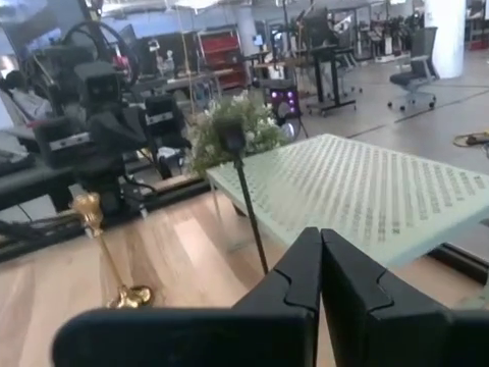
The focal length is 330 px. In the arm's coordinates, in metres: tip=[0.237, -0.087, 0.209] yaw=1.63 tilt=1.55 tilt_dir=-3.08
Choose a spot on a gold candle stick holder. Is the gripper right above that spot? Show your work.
Gold candle stick holder: at (136, 296)
Spot straight below the gripper: below the picture
Gap right in the picture ≈ -0.250 m
Gap up in the picture ≈ 0.258 m
Picture right, in the arm's axes = (cos(yaw), sin(yaw)) = (cos(1.63), sin(1.63)) = (-0.059, 0.998)
Picture up, in the arm's axes = (-sin(yaw), cos(yaw)) = (-0.998, -0.059)
Move = gap right × picture right + gap up × picture up = -0.250 × (-0.059, 0.998) + 0.258 × (-0.998, -0.059) = (-0.243, -0.265) m
Target = tip + move = (0.237, -0.087) + (-0.243, -0.265) = (-0.006, -0.352) m
Distance to move = √((-0.243)² + (-0.265)²) = 0.360 m
Lined up (within 0.02 m)? 0.360 ≥ 0.02, so no
